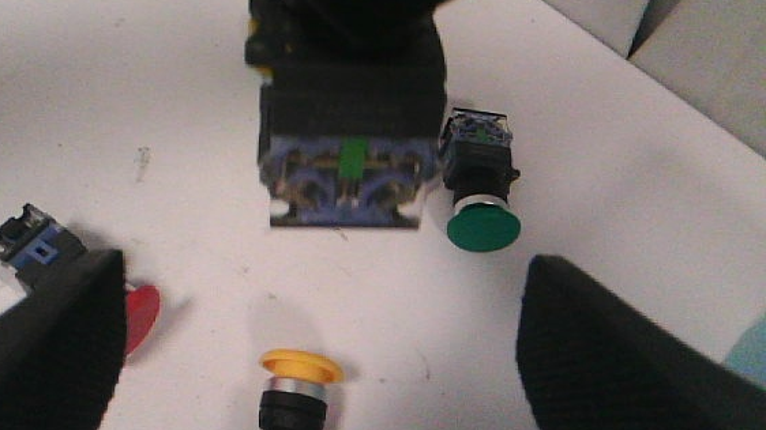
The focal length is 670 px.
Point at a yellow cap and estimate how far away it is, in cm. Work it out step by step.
Location: (297, 365)
Edges: (260, 358), (342, 373)
Apparent span = √((342 - 260)² + (373 - 358)²) = 83 px
True span ≈ 3.8 cm
Depth = focal length × true span / apparent span = 670 × 3.8 / 83 = 30.7 cm
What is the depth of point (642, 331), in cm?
9.3
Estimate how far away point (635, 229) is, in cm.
40.3
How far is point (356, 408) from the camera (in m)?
0.322
